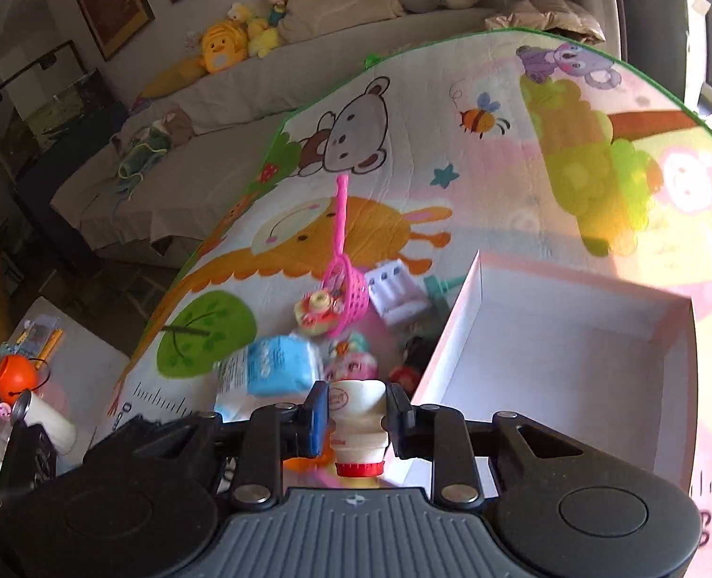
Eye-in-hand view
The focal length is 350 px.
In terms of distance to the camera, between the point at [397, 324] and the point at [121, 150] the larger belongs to the point at [121, 150].
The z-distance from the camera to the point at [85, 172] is 162.8 cm.
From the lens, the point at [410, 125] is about 54.6 cm away.
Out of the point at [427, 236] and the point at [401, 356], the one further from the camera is the point at [427, 236].
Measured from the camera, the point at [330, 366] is 29.2 cm away.
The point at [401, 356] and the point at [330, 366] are 6.2 cm apart.
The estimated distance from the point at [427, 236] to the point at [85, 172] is 224.5 cm.
